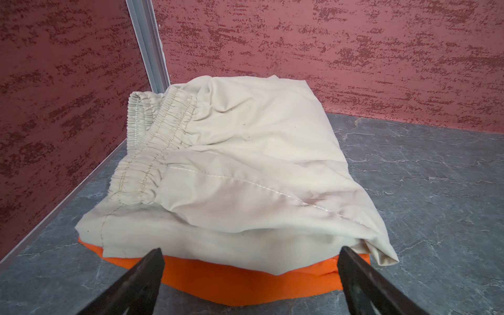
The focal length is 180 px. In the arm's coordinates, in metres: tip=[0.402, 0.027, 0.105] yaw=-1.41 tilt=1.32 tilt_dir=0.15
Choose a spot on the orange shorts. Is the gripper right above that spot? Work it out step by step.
Orange shorts: pixel (245, 281)
Going straight down, the gripper lands at: (241, 300)
Error right in the picture ≈ 0.003 m
Error up in the picture ≈ 0.011 m
Picture right, in the arm's axes = (cos(yaw), sin(yaw)) = (cos(-1.41), sin(-1.41)) = (0.160, -0.987)
Picture up, in the arm's axes = (-sin(yaw), cos(yaw)) = (0.987, 0.160)
Move = error right × picture right + error up × picture up = 0.003 × (0.160, -0.987) + 0.011 × (0.987, 0.160) = (0.011, -0.001) m
New position = tip + move = (0.402, 0.027) + (0.011, -0.001) = (0.413, 0.026) m
Length of the move = √(0.011² + (-0.001)²) = 0.011 m
Lined up (within 0.02 m)? 0.011 < 0.02, so yes
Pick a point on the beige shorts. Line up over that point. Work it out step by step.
Beige shorts: pixel (245, 152)
Going straight down, the gripper lands at: (241, 300)
Error right in the picture ≈ -0.001 m
Error up in the picture ≈ 0.125 m
Picture right, in the arm's axes = (cos(yaw), sin(yaw)) = (cos(-1.41), sin(-1.41)) = (0.160, -0.987)
Picture up, in the arm's axes = (-sin(yaw), cos(yaw)) = (0.987, 0.160)
Move = error right × picture right + error up × picture up = -0.001 × (0.160, -0.987) + 0.125 × (0.987, 0.160) = (0.123, 0.021) m
New position = tip + move = (0.402, 0.027) + (0.123, 0.021) = (0.525, 0.048) m
Length of the move = √(0.123² + 0.021²) = 0.125 m
Already lined up (within 0.02 m)? 0.125 ≥ 0.02, so no
